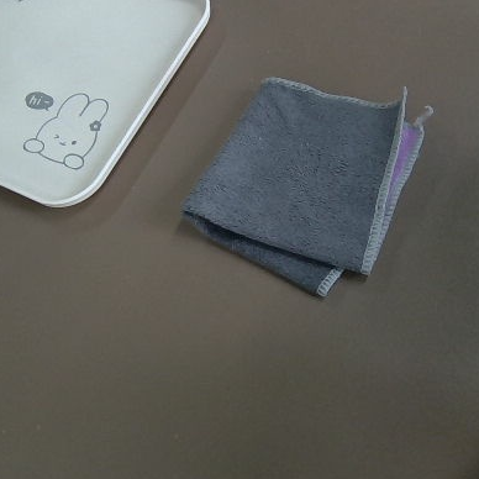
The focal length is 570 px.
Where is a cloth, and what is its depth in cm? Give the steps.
Location: (300, 190)
Opposite edges: (236, 126), (393, 210)
Size in the image = √((393 - 236)² + (210 - 126)²) = 178 px
Real size ≈ 12.1 cm
Distance from the camera = focal length × real size / size in the image = 570 × 12.1 / 178 = 38.7 cm
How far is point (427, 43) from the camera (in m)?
0.409
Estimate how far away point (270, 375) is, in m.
0.332
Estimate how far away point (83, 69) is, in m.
0.469
